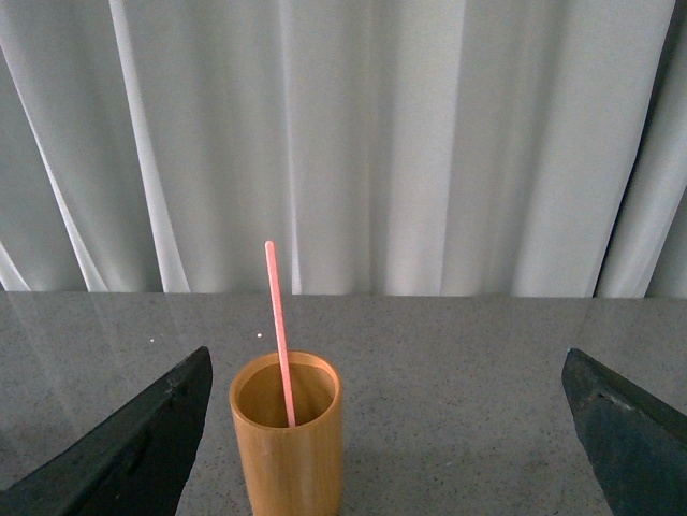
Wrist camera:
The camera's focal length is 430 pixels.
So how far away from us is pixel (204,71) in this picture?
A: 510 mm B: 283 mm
A
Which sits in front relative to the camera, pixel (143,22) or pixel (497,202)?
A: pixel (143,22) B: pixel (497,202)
A
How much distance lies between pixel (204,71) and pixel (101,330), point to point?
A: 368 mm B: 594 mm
A
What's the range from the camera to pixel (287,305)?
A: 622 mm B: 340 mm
A
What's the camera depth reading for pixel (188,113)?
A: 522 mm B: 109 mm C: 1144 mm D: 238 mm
A
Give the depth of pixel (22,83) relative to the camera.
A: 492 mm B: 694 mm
A
